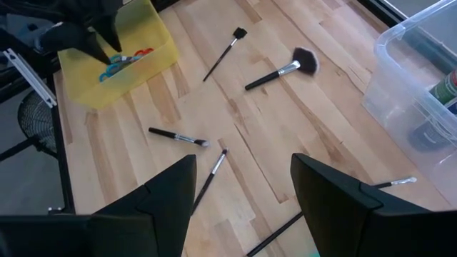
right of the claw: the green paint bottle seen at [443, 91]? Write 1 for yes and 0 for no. 1
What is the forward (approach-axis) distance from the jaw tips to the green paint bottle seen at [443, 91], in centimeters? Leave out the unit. 23.6
